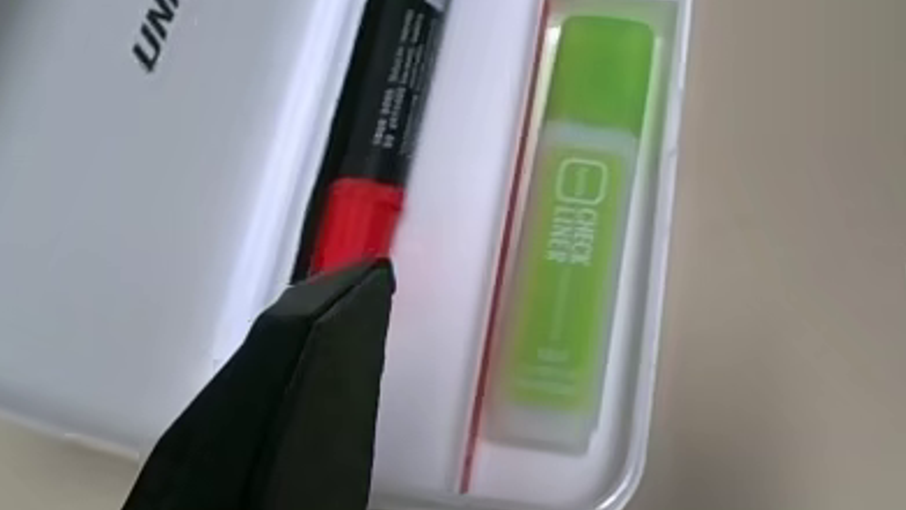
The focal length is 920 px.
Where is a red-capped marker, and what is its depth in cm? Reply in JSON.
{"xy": [395, 63], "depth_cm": 23.3}
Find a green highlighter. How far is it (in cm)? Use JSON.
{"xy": [578, 237], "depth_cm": 21.6}
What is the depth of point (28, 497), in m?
0.201
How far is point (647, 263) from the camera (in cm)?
22.4
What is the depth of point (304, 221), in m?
0.217
